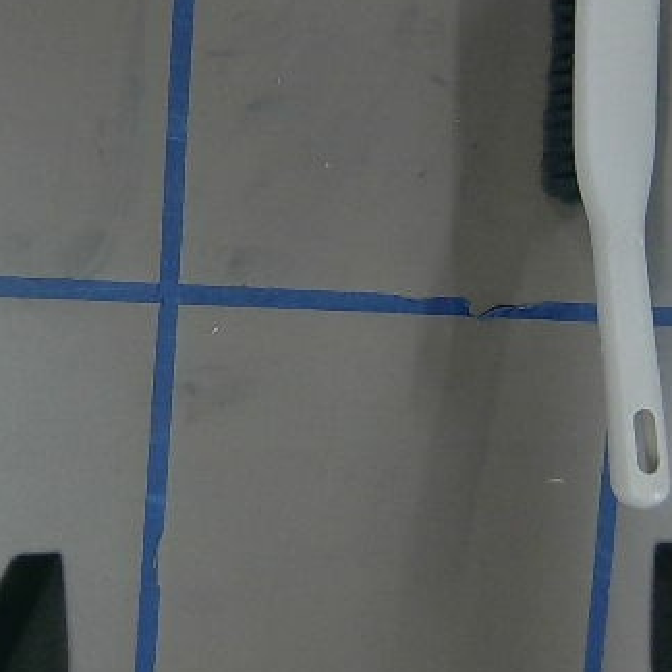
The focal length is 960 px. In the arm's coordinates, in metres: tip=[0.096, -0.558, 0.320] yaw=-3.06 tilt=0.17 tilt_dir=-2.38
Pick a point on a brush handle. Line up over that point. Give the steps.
Brush handle: at (617, 17)
Where the gripper would land: (230, 341)
Gap right in the image ≈ 0.176 m
Gap up in the image ≈ 0.148 m
Image right, in the arm's axes = (cos(yaw), sin(yaw)) = (cos(-3.06), sin(-3.06)) = (-0.997, -0.082)
Image up, in the arm's axes = (-sin(yaw), cos(yaw)) = (0.082, -0.997)
Move = gap right × image right + gap up × image up = 0.176 × (-0.997, -0.082) + 0.148 × (0.082, -0.997) = (-0.163, -0.162) m
Goal = tip + move = (0.096, -0.558) + (-0.163, -0.162) = (-0.067, -0.720) m
Distance to move = √((-0.163)² + (-0.162)²) = 0.230 m
Already lined up (within 0.02 m)? 0.230 ≥ 0.02, so no
